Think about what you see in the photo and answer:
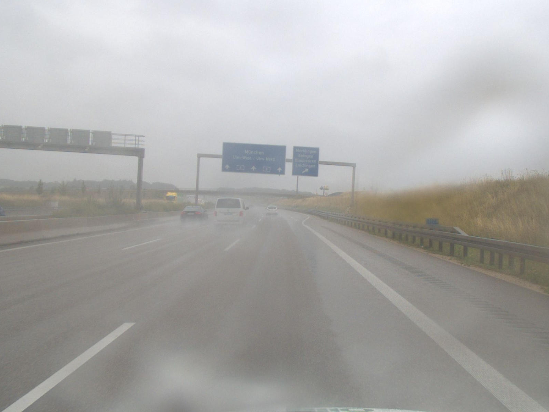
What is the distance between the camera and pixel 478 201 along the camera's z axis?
99.8 ft

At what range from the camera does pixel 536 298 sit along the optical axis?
30.3ft

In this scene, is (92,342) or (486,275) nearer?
(92,342)

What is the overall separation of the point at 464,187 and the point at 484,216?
11436 millimetres

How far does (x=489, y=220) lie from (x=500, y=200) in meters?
2.04

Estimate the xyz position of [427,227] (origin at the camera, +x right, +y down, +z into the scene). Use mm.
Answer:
(6947, 945, 24826)

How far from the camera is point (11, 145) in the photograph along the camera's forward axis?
148 feet

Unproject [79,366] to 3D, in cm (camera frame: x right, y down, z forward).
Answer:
(-185, 145, 536)

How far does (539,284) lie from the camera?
11.4 metres

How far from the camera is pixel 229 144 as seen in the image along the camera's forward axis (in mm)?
79809

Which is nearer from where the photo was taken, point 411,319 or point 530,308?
point 411,319

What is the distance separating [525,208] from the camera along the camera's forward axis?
23.0 m

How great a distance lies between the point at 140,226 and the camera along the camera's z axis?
3145 inches

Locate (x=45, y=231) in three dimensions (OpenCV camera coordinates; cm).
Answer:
(-992, 104, 2453)

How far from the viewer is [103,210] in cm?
3428

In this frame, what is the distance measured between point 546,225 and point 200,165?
63816mm

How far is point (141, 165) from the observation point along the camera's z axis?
148ft

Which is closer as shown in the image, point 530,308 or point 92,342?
point 92,342

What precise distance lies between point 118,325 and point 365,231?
28.6 metres

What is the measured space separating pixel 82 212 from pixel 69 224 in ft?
13.8

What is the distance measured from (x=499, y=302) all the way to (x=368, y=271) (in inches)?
183

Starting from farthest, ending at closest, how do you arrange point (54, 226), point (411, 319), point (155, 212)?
point (155, 212)
point (54, 226)
point (411, 319)

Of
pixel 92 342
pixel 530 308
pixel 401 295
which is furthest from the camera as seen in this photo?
pixel 401 295
